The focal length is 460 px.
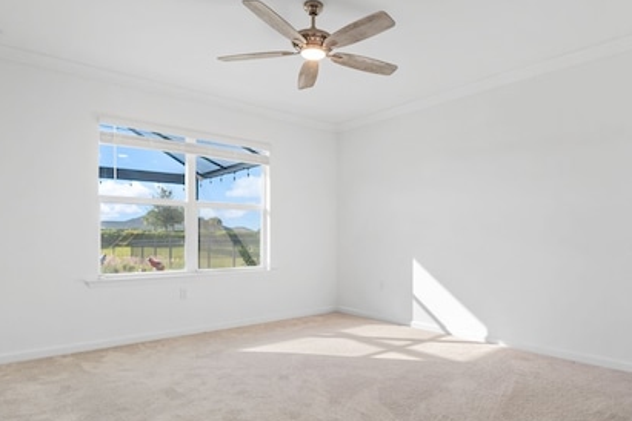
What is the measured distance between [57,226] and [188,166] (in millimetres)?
1356

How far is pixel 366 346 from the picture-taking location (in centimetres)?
419

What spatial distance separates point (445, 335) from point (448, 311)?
10.0 inches

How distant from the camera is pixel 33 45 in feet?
13.0

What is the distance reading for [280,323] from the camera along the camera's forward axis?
17.6ft

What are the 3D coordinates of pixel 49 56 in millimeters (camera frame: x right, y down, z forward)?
(-2157, -1255, 4155)

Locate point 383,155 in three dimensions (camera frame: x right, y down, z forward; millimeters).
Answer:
(830, -643, 5509)

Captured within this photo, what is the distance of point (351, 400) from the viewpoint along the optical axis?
285 centimetres

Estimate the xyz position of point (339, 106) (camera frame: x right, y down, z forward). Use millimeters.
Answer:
(289, -1174, 5356)

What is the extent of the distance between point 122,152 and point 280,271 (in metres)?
2.14

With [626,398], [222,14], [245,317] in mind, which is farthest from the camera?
[245,317]

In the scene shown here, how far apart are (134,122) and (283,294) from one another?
2.48m

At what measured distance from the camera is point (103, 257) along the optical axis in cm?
457

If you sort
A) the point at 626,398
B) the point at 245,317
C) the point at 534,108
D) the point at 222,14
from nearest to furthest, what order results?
1. the point at 626,398
2. the point at 222,14
3. the point at 534,108
4. the point at 245,317

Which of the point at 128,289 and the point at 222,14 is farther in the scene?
the point at 128,289

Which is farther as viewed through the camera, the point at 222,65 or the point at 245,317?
the point at 245,317

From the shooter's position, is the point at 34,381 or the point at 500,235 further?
the point at 500,235

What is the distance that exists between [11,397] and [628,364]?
4.31 metres

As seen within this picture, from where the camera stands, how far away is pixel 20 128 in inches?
163

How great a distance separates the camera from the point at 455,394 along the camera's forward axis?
2.88 m

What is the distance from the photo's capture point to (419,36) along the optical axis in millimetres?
3454

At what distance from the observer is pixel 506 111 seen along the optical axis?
417 cm

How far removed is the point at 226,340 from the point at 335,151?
287 centimetres
